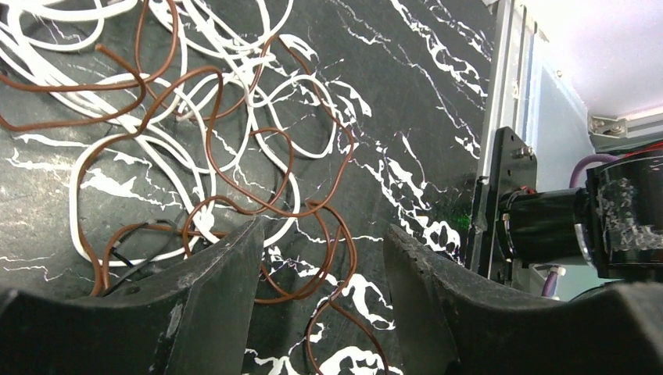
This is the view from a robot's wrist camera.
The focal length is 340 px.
| point (222, 194) camera depth | 0.16 metres. |
| point (564, 278) camera range | 0.37 metres. |
| lens-to-point (331, 222) distance | 0.20 metres. |
| point (296, 202) distance to camera | 0.18 metres. |
| point (467, 216) distance from viewpoint | 0.28 metres. |
| point (564, 278) to point (222, 194) dist | 0.39 metres. |
